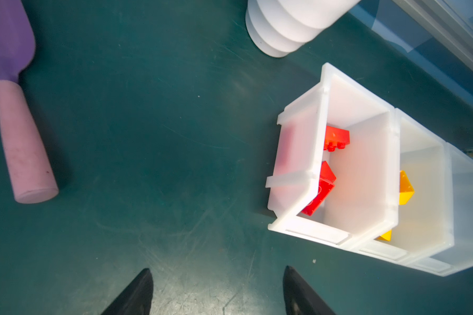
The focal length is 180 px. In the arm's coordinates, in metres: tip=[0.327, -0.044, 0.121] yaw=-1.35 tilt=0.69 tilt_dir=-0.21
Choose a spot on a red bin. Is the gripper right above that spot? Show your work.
Red bin: at (295, 152)
Spot straight below the gripper: (182, 236)
Offset right in the image ≈ 0.120 m
Offset up in the image ≈ 0.087 m
Image right, in the arm's axes = (cos(yaw), sin(yaw)) = (cos(-1.35), sin(-1.35)) = (0.219, -0.976)
Image up, in the arm's axes = (-sin(yaw), cos(yaw)) = (0.976, 0.219)
Move = offset right × image right + offset up × image up = 0.120 × (0.219, -0.976) + 0.087 × (0.976, 0.219) = (0.111, -0.098) m
Goal = tip + move = (0.327, -0.044) + (0.111, -0.098) = (0.438, -0.142) m
Distance to move = √(0.111² + (-0.098)²) = 0.148 m
Lined up (within 0.02 m)? 0.148 ≥ 0.02, so no
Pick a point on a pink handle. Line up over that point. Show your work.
Pink handle: at (25, 141)
Spot straight below the gripper: (182, 236)
Offset right in the image ≈ -0.132 m
Offset up in the image ≈ 0.081 m
Image right, in the arm's axes = (cos(yaw), sin(yaw)) = (cos(-1.35), sin(-1.35)) = (0.219, -0.976)
Image up, in the arm's axes = (-sin(yaw), cos(yaw)) = (0.976, 0.219)
Move = offset right × image right + offset up × image up = -0.132 × (0.219, -0.976) + 0.081 × (0.976, 0.219) = (0.050, 0.147) m
Goal = tip + move = (0.327, -0.044) + (0.050, 0.147) = (0.377, 0.103) m
Distance to move = √(0.050² + 0.147²) = 0.155 m
Lined up to begin with (within 0.02 m)? 0.155 ≥ 0.02, so no
